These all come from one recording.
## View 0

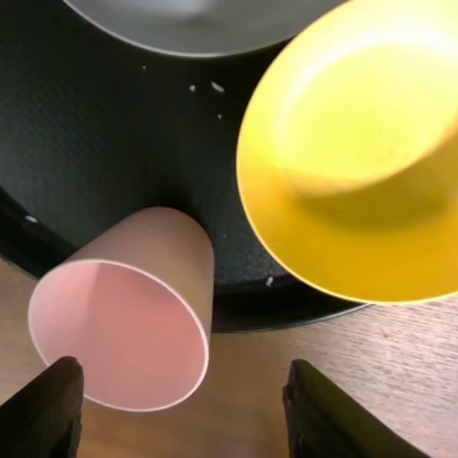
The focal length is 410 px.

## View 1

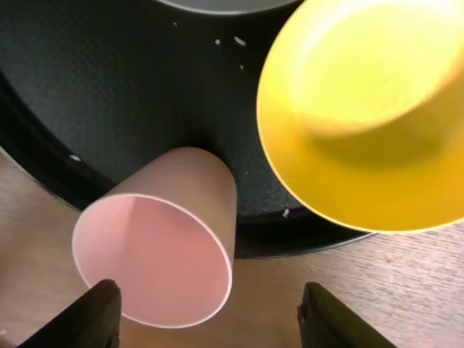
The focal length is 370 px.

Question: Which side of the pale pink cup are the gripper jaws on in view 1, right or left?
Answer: right

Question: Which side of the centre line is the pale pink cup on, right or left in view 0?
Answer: left

